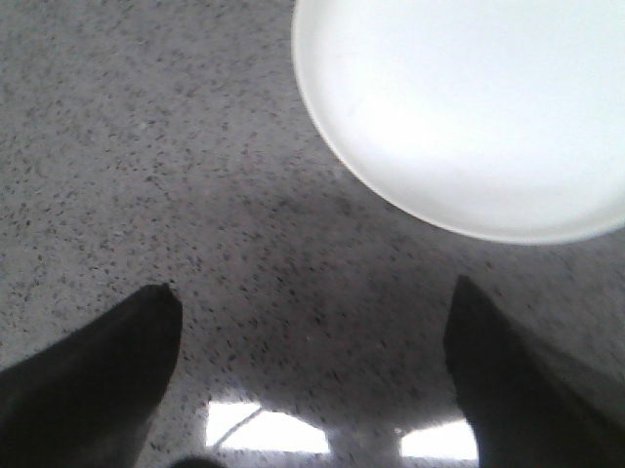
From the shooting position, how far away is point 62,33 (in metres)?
0.265

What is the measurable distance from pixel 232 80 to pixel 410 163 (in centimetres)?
10.0

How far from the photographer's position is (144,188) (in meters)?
0.235

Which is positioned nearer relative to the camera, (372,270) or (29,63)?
(372,270)

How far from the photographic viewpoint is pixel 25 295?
0.746 ft

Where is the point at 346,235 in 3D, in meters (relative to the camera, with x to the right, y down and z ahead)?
(0.015, 0.011, 0.219)

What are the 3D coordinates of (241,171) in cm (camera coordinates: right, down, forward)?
(-3.5, -2.0, 23.2)

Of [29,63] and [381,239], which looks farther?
[29,63]

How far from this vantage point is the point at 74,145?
0.245m

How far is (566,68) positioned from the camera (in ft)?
0.745

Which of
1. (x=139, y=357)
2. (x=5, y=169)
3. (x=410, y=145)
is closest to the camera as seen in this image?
(x=139, y=357)

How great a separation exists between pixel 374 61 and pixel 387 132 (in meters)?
0.039

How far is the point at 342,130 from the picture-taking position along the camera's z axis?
0.222 meters

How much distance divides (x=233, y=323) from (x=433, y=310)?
8.8cm

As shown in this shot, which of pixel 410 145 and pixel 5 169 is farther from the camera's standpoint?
pixel 5 169

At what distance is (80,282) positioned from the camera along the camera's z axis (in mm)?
226

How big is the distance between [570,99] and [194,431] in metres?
0.223

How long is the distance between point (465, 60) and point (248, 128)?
111 millimetres

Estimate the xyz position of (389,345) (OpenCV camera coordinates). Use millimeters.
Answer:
(32, 57, 204)

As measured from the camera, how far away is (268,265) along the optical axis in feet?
0.718

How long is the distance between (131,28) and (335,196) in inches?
5.77

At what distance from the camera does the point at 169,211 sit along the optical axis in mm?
231

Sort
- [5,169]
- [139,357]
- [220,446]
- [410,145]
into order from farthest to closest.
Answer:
1. [5,169]
2. [410,145]
3. [220,446]
4. [139,357]
